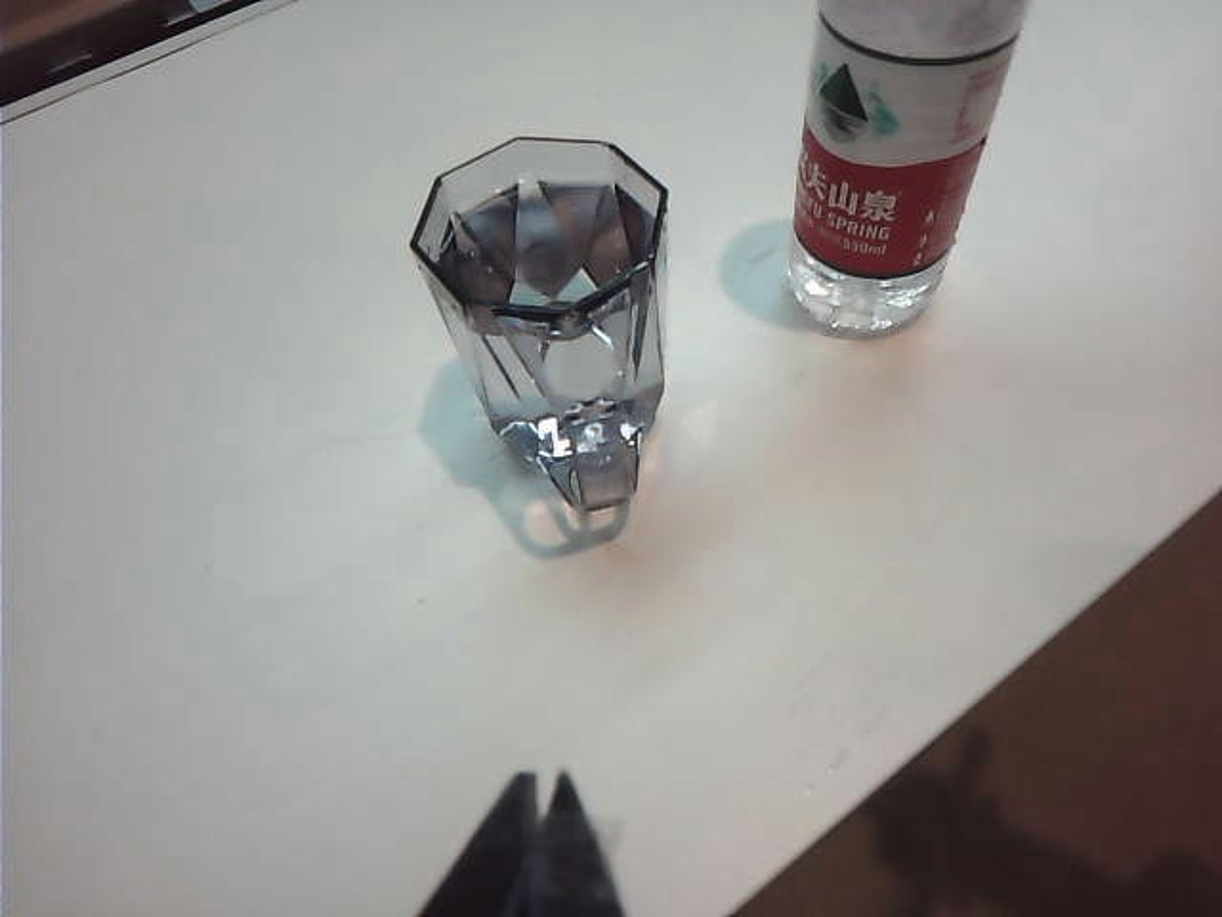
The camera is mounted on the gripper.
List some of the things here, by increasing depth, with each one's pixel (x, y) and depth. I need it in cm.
1. plastic water bottle: [904, 94]; 27.1 cm
2. clear drinking glass: [541, 260]; 31.7 cm

